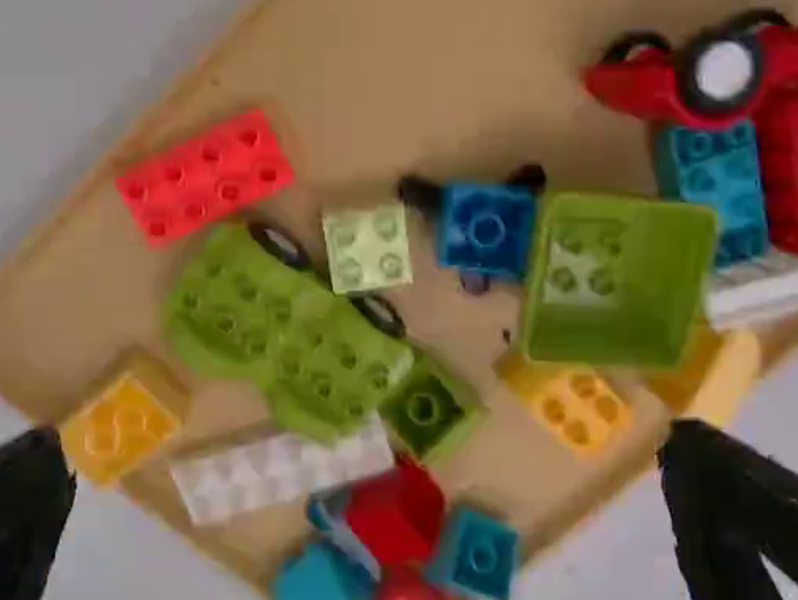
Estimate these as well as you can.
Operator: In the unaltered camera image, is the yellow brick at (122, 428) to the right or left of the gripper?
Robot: left
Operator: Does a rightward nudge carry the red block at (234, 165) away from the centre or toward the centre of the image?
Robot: toward the centre
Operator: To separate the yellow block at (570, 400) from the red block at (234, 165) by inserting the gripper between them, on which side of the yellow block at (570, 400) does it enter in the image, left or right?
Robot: left
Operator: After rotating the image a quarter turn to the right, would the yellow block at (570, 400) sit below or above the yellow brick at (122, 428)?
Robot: below
